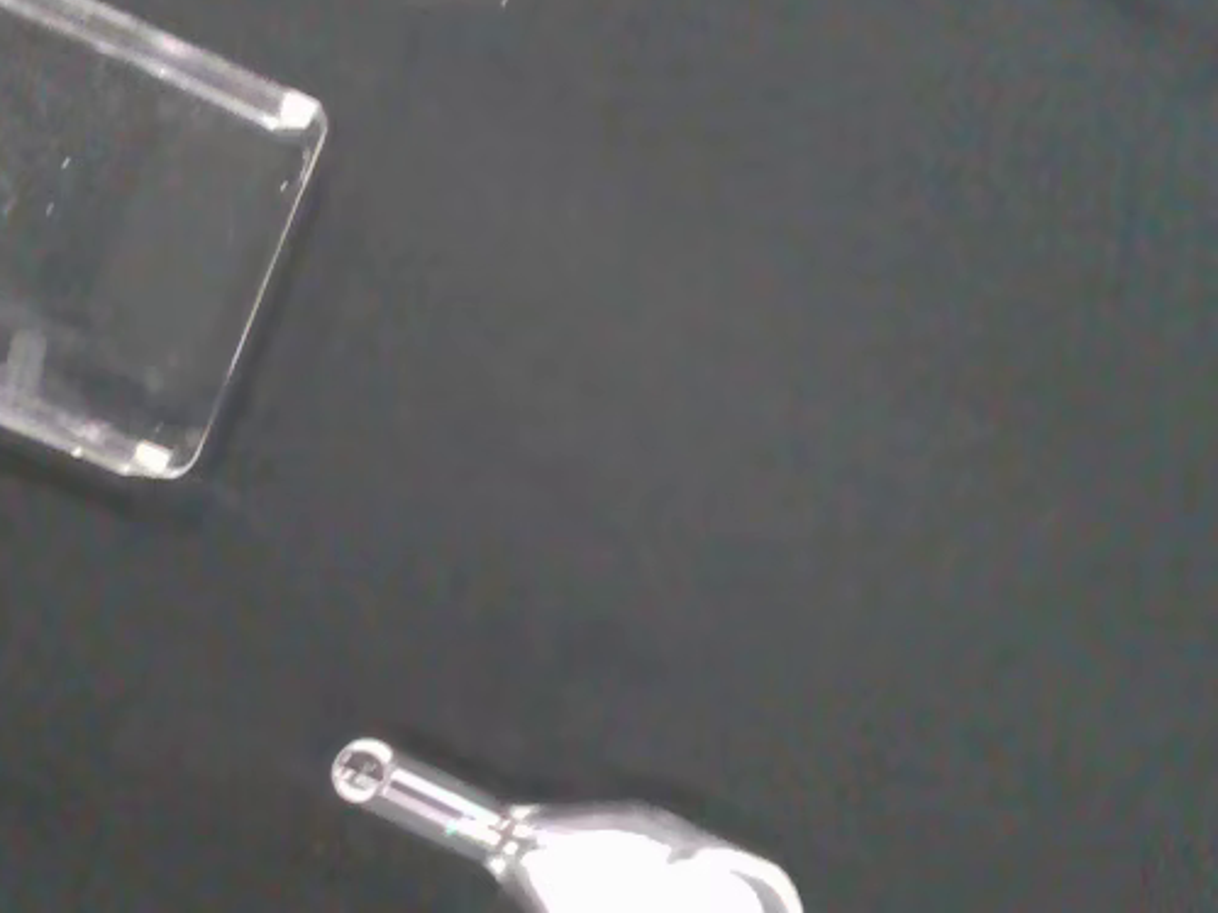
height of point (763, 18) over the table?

0.0 cm

